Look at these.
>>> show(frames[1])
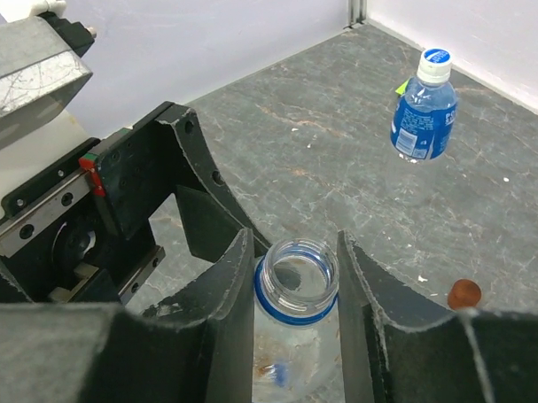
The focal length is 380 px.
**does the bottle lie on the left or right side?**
Right

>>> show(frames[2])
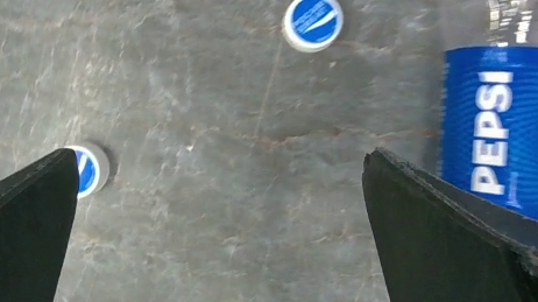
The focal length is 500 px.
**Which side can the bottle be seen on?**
Right

